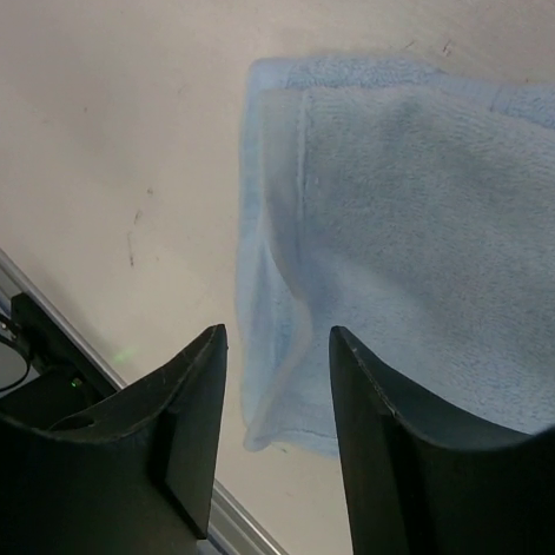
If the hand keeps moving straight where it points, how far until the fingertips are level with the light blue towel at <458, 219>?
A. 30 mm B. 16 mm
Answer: A
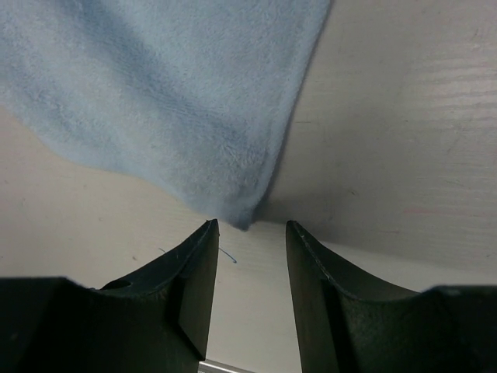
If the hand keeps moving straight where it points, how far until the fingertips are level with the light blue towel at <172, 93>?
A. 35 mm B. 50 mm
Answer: A
